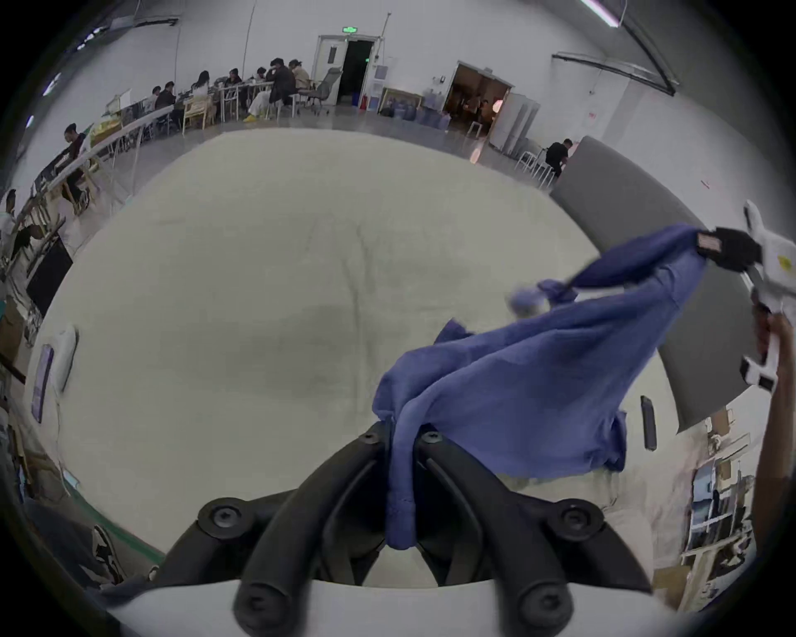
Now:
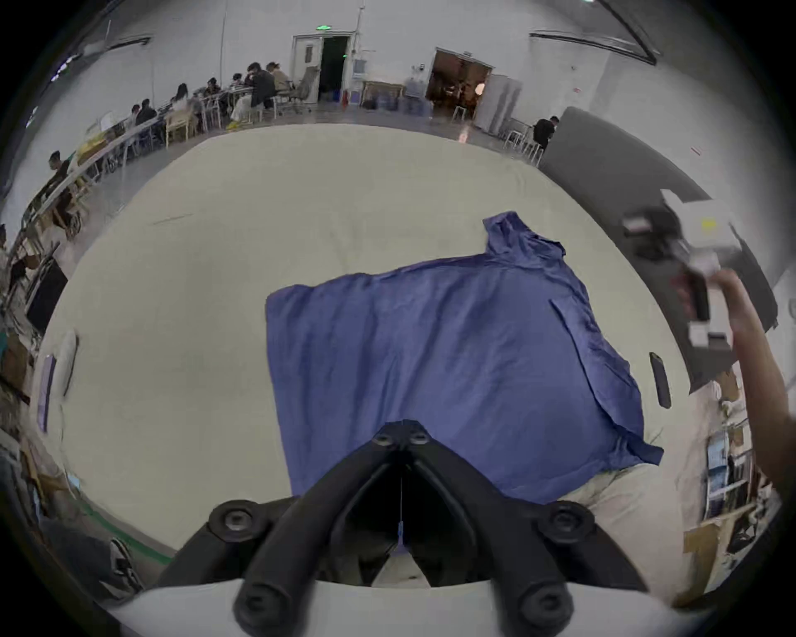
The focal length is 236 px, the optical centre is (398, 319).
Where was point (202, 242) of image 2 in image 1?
[212, 237]
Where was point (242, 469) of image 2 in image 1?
[237, 472]
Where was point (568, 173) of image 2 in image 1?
[577, 202]
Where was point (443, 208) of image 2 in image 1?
[453, 230]
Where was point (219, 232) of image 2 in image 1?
[229, 228]
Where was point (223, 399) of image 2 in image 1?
[222, 402]
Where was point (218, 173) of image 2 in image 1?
[233, 166]
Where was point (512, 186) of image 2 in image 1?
[521, 211]
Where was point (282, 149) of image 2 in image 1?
[299, 150]
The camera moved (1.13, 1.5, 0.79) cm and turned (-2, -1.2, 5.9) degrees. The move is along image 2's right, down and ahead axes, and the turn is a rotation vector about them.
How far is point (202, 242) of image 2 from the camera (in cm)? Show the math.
Match in image 1: (212, 237)
Lens distortion: too large to triangulate
Estimated depth ~ 31.5 cm
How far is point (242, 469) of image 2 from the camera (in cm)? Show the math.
Match in image 1: (237, 472)
Lens distortion: too large to triangulate
Estimated depth ~ 16.8 cm
